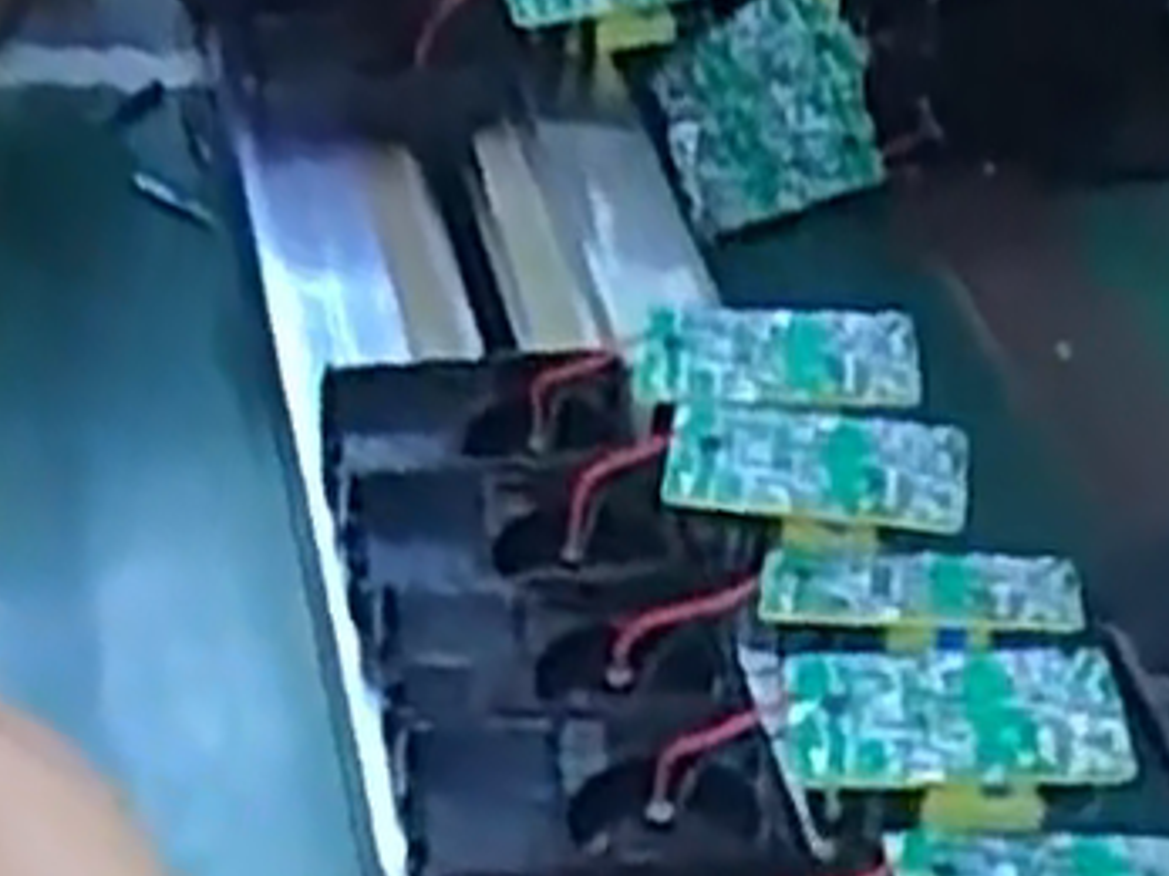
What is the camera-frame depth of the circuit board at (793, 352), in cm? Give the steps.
Edge pixels: (627, 356), (921, 361)
Actual size parallel to the image plane ~ 6.7 cm
Size in the image = sqrt((921 - 627)**2 + (361 - 356)**2) = 294 px
Focal length ~ 2450 px
Distance from the camera = focal length * actual size / size in the image = 2450 * 6.7 / 294 = 55.8 cm
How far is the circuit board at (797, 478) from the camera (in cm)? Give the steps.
Edge pixels: (665, 453), (969, 482)
Actual size parallel to the image plane ~ 6.5 cm
Size in the image = sqrt((969 - 665)**2 + (482 - 453)**2) = 305 px
Distance from the camera = focal length * actual size / size in the image = 2450 * 6.5 / 305 = 52.2 cm
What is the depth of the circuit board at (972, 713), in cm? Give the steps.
Edge pixels: (764, 726), (1127, 715)
Actual size parallel to the image plane ~ 6.9 cm
Size in the image = sqrt((1127 - 764)**2 + (726 - 715)**2) = 363 px
Distance from the camera = focal length * actual size / size in the image = 2450 * 6.9 / 363 = 46.6 cm
